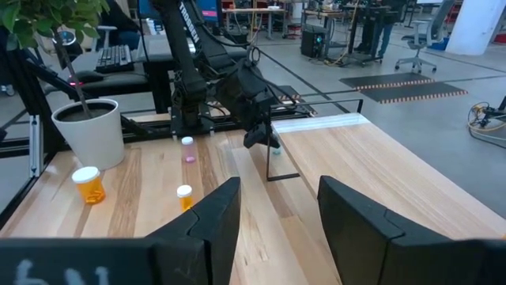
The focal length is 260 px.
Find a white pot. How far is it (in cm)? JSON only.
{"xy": [93, 135], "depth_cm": 55.6}
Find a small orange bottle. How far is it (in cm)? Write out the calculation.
Pixel: (87, 179)
Edges: (83, 167), (93, 204)
Apparent span = √((93 - 83)² + (204 - 167)²) = 38 px
True span ≈ 7.6 cm
Depth = focal length × true span / apparent span = 260 × 7.6 / 38 = 52.0 cm
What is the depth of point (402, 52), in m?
5.36
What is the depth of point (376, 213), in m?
0.07
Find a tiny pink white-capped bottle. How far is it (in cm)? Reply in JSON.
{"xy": [186, 141], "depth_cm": 61.9}
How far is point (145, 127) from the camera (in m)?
0.74
